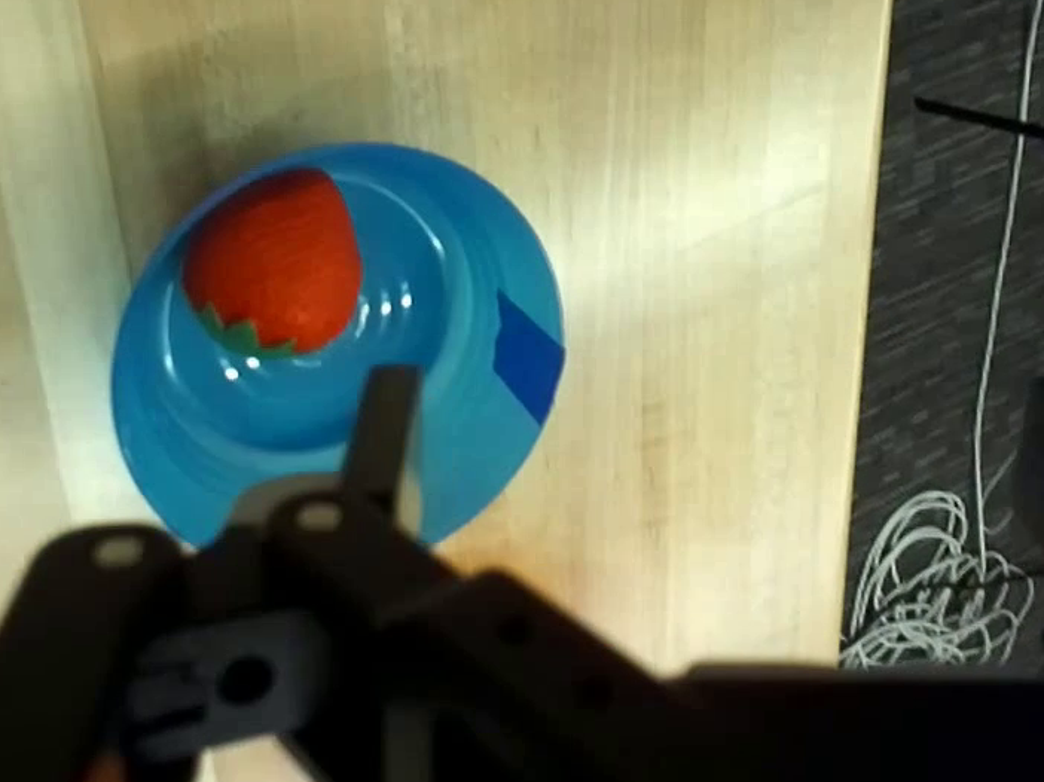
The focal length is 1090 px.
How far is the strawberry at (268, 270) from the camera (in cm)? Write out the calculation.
Actual size: about 4.4 cm
Endpoints: (184, 293), (357, 246)
Size in pixels = sqrt((357 - 184)^2 + (293 - 246)^2) = 179 px
Depth = focal length * actual size / size in pixels = 1090 * 4.4 / 179 = 26.8 cm
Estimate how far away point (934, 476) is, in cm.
215.2
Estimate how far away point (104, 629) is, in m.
0.094
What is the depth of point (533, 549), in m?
0.388
